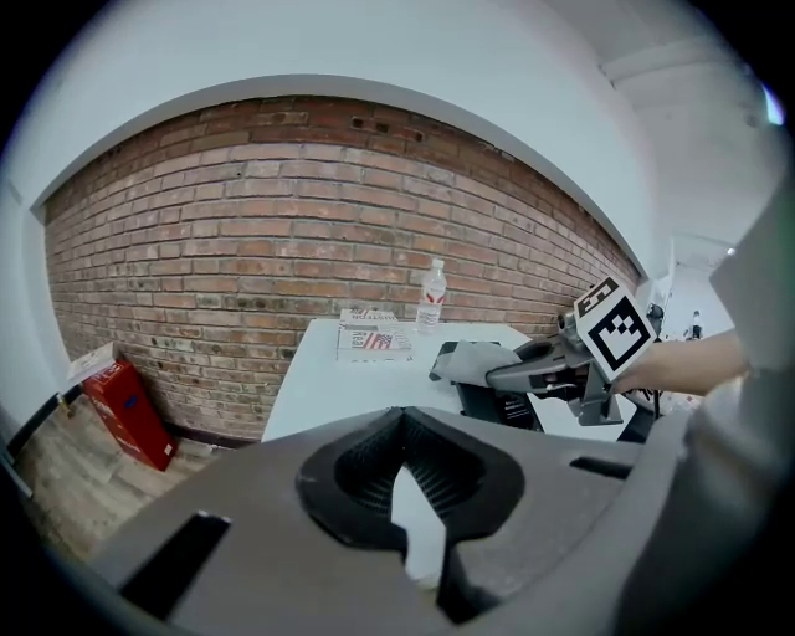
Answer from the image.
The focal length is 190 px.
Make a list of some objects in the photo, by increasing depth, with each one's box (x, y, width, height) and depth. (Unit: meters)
- white cardboard box: [337, 309, 75, 52], 0.434 m
- clear plastic bottle: [416, 260, 30, 74], 0.514 m

